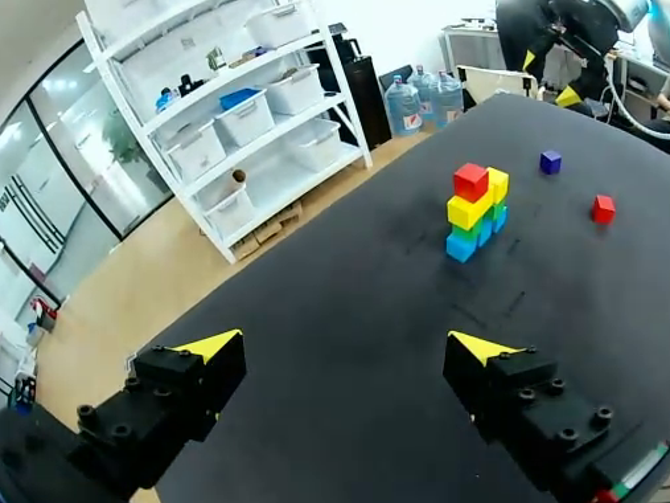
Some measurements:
1. In this picture, how far from the camera is the purple cube at pixel column 550, row 159? No need to be exact.
roughly 357 mm
2. In this picture, how far from the camera is the spot at pixel column 164, row 113? No need to be exact.
roughly 1038 mm
3. In this picture, how far from the camera is the spot at pixel column 167, row 213? No need to be exact.
roughly 2466 mm
4. In this picture, how far from the camera is the spot at pixel column 276, row 381? No need to be exact.
roughly 313 mm
